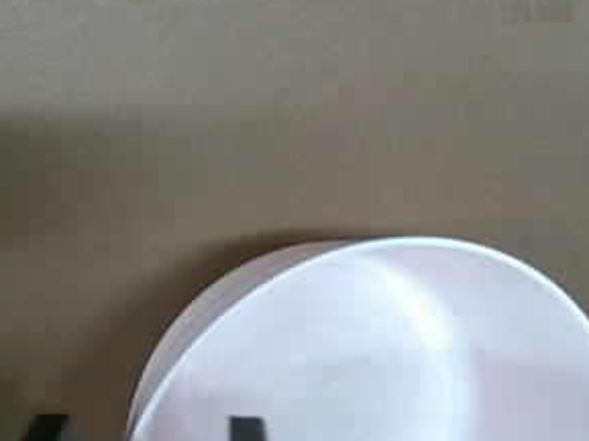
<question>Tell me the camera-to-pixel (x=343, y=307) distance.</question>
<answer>214 millimeters from the camera.</answer>
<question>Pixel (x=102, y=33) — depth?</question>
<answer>Somewhere near 174 millimeters.</answer>
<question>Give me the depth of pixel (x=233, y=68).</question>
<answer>About 186 millimeters.</answer>
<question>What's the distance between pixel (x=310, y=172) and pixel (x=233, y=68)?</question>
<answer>Roughly 33 millimeters.</answer>
